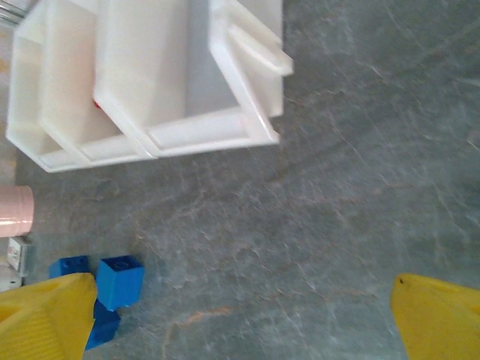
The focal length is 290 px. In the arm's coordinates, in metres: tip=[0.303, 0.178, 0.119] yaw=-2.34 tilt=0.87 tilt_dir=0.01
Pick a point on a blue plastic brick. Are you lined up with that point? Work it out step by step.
Blue plastic brick: pixel (118, 274)
Spot straight below the gripper: (355, 253)
Offset right in the image ≈ -0.211 m
Offset up in the image ≈ -0.034 m
Image right, in the arm's axes = (cos(yaw), sin(yaw)) = (cos(-2.34), sin(-2.34)) = (-0.696, -0.718)
Image up, in the arm's axes = (-sin(yaw), cos(yaw)) = (0.718, -0.696)
Move = offset right × image right + offset up × image up = -0.211 × (-0.696, -0.718) + (-0.034) × (0.718, -0.696) = (0.122, 0.175) m
Target = tip + move = (0.303, 0.178) + (0.122, 0.175) = (0.425, 0.353) m
Distance to move = √(0.122² + 0.175²) = 0.213 m
Lined up (within 0.02 m)? 0.213 ≥ 0.02, so no
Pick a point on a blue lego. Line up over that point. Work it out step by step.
Blue lego: pixel (107, 320)
Spot straight below the gripper: (355, 253)
Offset right in the image ≈ -0.257 m
Offset up in the image ≈ -0.090 m
Image right, in the arm's axes = (cos(yaw), sin(yaw)) = (cos(-2.34), sin(-2.34)) = (-0.696, -0.718)
Image up, in the arm's axes = (-sin(yaw), cos(yaw)) = (0.718, -0.696)
Move = offset right × image right + offset up × image up = -0.257 × (-0.696, -0.718) + (-0.090) × (0.718, -0.696) = (0.114, 0.247) m
Target = tip + move = (0.303, 0.178) + (0.114, 0.247) = (0.417, 0.425) m
Distance to move = √(0.114² + 0.247²) = 0.272 m
Lined up to begin with (within 0.02 m)? 0.272 ≥ 0.02, so no
